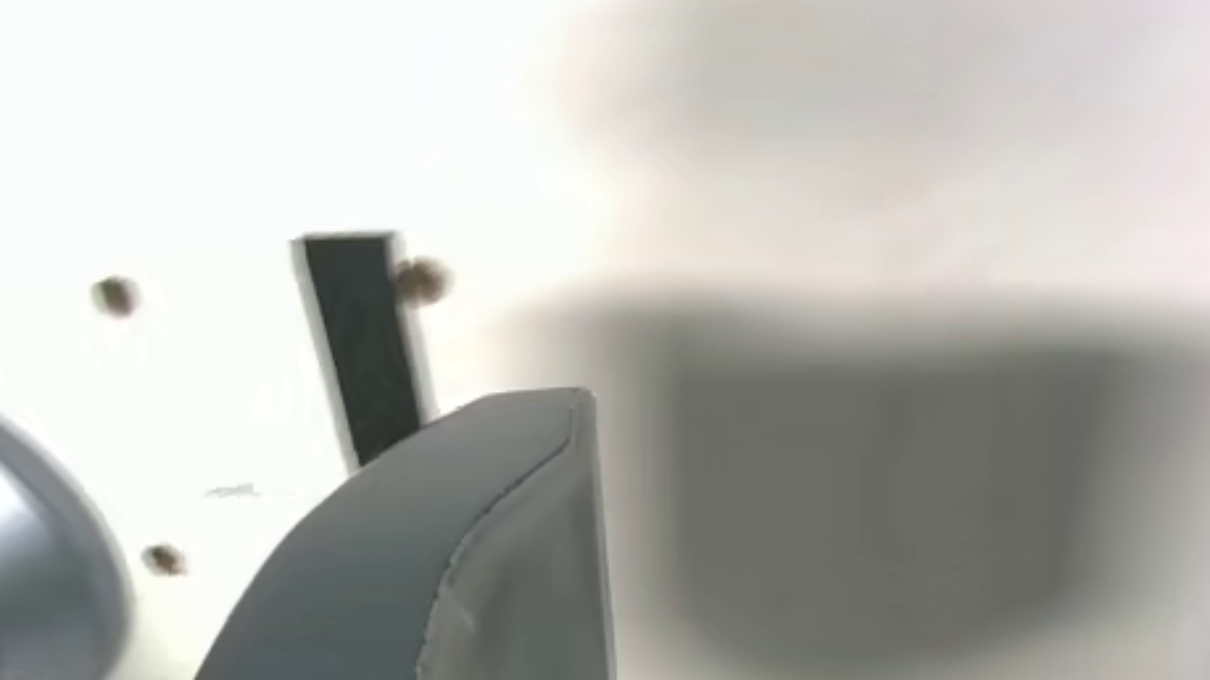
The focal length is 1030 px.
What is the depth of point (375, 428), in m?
0.215
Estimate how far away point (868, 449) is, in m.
0.204
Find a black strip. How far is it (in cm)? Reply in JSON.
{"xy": [346, 283], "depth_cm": 19.8}
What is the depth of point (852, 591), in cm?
22.3
